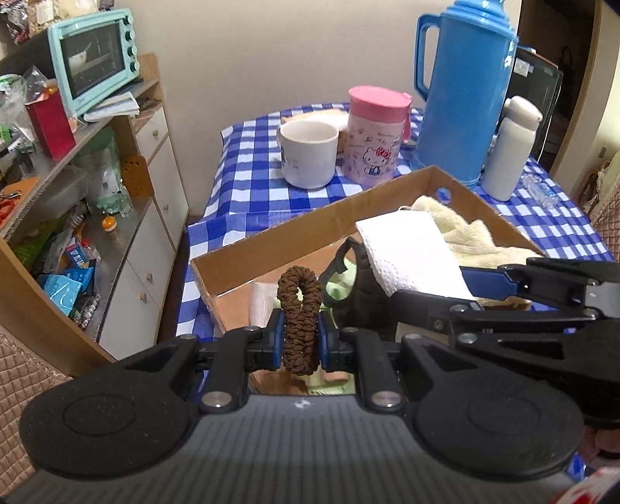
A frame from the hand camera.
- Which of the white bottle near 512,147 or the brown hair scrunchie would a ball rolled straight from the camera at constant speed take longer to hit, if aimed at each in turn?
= the white bottle
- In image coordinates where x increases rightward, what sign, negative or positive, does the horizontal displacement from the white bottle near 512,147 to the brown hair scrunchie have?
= negative
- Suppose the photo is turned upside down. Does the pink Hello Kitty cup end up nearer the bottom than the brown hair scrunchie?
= yes
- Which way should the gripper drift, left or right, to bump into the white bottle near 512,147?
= right
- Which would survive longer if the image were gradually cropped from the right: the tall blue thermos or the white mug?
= the white mug
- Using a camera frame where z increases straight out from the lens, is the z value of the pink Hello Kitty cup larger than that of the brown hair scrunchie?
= yes
